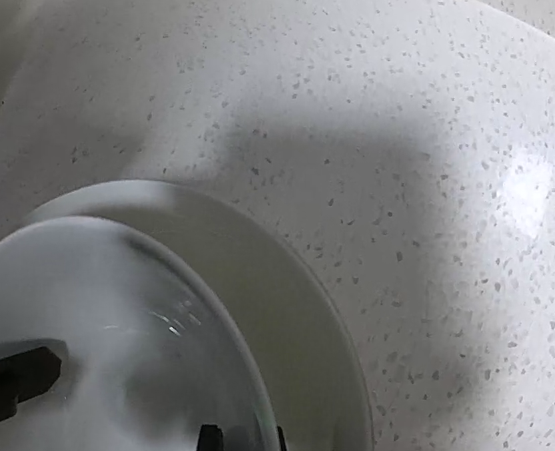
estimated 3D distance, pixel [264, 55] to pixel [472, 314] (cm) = 18
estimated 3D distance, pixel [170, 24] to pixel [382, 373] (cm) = 25
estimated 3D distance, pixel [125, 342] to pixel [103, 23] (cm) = 25
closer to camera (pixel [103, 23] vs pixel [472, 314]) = pixel [472, 314]
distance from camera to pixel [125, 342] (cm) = 14
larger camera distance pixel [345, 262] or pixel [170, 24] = pixel [170, 24]
